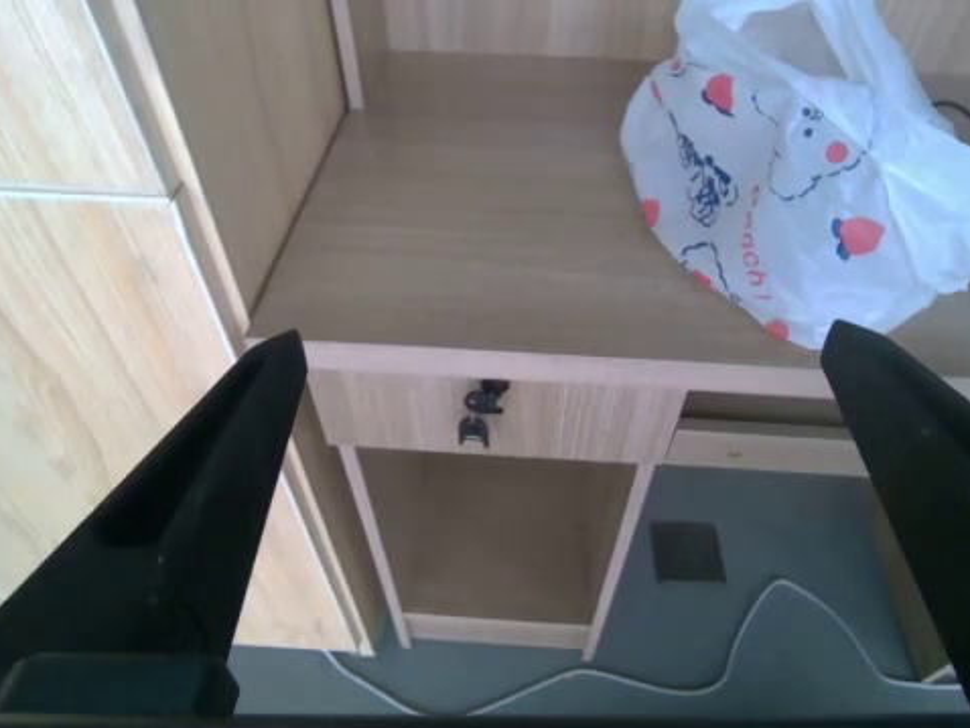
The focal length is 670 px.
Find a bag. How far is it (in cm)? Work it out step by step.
Position in the image: (824, 173)
Opposite edges: (699, 275), (918, 81)
Apparent size = √((918 - 699)² + (275 - 81)²) = 293 px
True size ≈ 16.7 cm
Distance from the camera = focal length · true size / apparent size = 670 · 16.7 / 293 = 38.2 cm
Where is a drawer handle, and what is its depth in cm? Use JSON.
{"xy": [483, 406], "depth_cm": 49.1}
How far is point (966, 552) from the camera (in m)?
0.089
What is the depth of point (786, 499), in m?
1.113
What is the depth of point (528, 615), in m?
0.900
